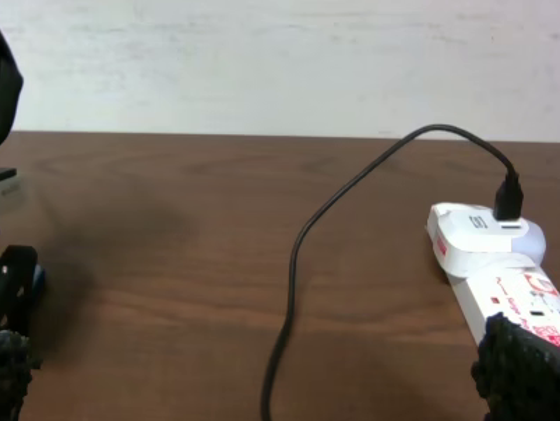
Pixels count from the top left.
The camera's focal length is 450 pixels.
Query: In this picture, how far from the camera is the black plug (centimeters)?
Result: 32.5
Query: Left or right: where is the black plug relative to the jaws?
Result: right
